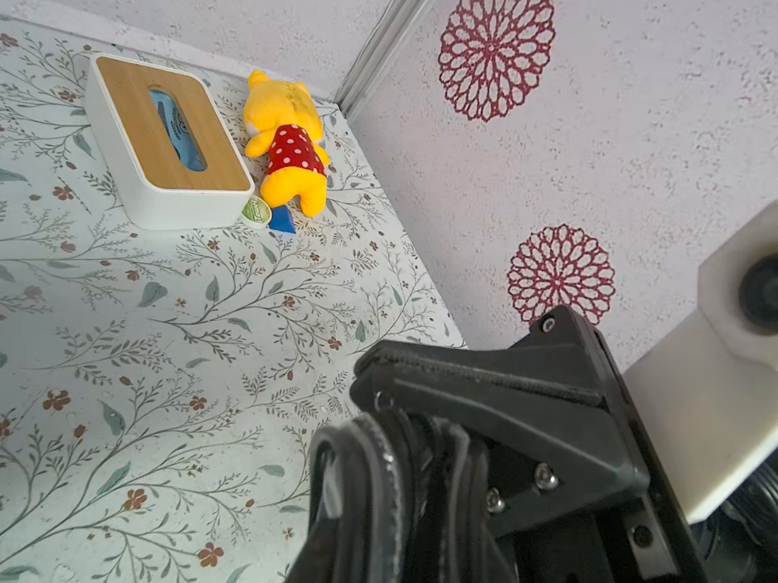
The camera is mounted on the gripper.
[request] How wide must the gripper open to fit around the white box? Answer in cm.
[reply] 13.7
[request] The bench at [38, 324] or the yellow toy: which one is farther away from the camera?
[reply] yellow toy
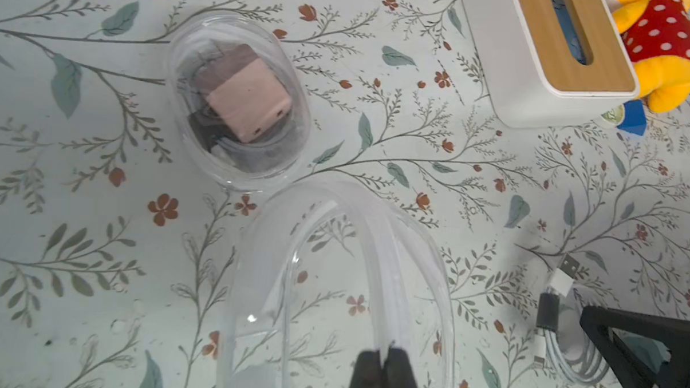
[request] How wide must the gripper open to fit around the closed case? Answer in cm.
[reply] 8.1
